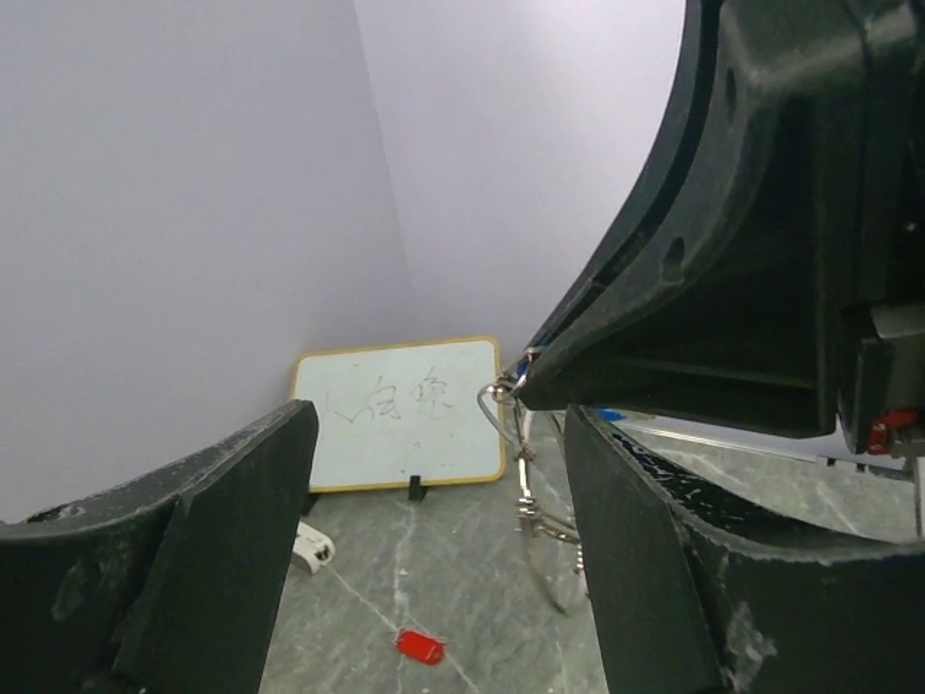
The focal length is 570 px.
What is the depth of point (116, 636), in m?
0.073
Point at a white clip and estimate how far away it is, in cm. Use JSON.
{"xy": [312, 550], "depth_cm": 63.1}
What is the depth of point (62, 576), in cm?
6.2
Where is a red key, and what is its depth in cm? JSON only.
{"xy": [415, 644], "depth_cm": 52.7}
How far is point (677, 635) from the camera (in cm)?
7.9
